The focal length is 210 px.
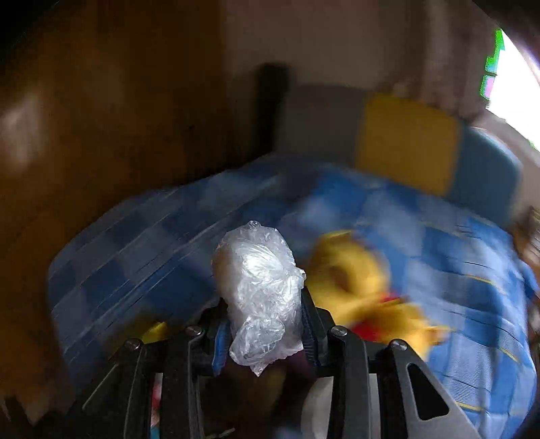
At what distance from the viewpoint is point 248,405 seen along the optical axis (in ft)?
0.654

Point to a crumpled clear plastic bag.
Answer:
(258, 290)

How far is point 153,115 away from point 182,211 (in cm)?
60.7

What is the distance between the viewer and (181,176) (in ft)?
3.559

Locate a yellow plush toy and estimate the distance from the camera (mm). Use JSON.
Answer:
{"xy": [358, 280], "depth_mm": 184}

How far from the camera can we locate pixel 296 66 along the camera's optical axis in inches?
31.40

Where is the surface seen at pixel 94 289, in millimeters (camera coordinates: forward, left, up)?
(393, 449, -140)

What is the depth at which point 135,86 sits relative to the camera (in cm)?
61.5

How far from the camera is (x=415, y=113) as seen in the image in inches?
19.64

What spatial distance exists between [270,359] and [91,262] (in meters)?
0.645

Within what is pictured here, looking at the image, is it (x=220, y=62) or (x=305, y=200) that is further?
(x=220, y=62)

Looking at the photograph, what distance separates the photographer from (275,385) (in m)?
0.222

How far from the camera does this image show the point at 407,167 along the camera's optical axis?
0.597 m

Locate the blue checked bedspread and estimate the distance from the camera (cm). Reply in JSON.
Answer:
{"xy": [142, 243], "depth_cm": 51.1}

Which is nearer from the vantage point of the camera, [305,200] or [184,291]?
[184,291]

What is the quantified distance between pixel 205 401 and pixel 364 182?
0.648 meters

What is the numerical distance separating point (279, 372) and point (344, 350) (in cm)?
22.1

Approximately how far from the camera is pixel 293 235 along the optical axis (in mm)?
476

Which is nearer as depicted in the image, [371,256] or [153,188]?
[371,256]

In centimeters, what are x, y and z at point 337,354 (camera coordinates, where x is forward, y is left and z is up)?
(6.9, -2.9, -4.7)
